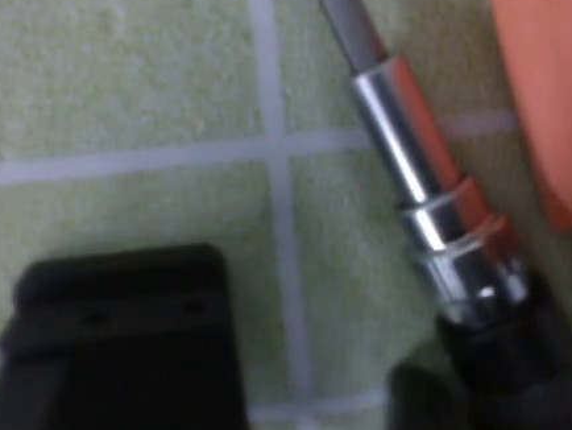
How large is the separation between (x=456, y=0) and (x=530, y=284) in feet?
0.117

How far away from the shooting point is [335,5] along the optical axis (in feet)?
0.318

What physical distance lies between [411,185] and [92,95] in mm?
41

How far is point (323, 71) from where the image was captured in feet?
0.334

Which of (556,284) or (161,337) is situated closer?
(161,337)

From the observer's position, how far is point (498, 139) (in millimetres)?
105

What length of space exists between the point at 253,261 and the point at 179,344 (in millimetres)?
22

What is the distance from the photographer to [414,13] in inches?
3.94

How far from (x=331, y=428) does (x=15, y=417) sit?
0.173ft

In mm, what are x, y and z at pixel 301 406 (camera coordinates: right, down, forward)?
(2, 28, 116)

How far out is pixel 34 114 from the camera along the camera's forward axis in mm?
102

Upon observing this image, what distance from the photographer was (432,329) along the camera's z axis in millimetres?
113

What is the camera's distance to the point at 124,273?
3.85 inches

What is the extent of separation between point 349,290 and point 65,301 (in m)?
0.039

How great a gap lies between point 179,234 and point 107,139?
0.015 meters

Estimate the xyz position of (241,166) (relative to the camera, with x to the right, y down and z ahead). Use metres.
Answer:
(-0.006, -0.006, 0.105)

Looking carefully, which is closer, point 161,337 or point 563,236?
point 161,337

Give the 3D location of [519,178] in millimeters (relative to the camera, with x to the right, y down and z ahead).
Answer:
(31, -5, 107)

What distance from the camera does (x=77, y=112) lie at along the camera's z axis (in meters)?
0.102

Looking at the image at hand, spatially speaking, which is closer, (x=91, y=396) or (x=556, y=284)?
(x=91, y=396)

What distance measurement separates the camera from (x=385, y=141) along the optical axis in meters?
0.094
